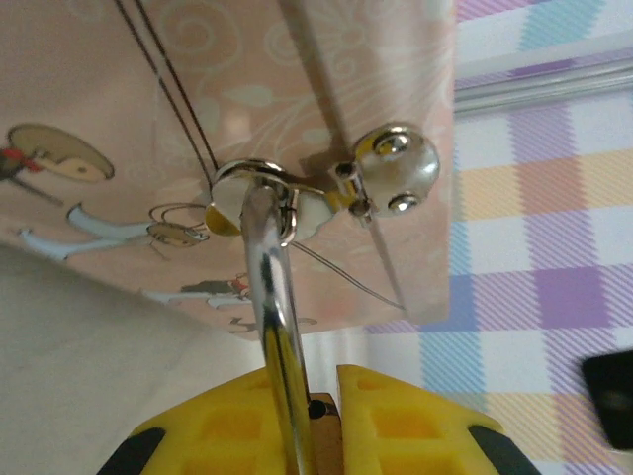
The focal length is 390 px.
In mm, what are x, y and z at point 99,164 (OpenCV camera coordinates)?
(-33, -12, 61)

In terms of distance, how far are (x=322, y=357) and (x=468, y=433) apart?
0.300 m

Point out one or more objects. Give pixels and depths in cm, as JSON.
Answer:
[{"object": "hasp", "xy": [255, 183], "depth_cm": 6.0}]

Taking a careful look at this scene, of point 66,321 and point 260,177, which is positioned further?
point 66,321

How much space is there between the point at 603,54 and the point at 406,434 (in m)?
0.733

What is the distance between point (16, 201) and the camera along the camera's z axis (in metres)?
0.067

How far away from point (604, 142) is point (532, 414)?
0.425m

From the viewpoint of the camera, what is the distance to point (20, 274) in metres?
0.098

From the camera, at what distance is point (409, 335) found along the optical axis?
24.23 inches

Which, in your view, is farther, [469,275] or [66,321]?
[469,275]

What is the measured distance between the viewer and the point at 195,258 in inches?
3.53

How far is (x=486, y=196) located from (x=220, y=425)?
64.7 centimetres

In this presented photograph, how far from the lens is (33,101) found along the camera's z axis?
52 mm

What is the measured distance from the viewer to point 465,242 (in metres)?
0.626

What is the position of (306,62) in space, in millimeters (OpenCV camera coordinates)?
(-1, -22, 48)

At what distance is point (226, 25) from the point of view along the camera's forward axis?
4.4cm

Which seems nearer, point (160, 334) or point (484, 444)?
point (484, 444)

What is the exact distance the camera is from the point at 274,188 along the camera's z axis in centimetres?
6.1
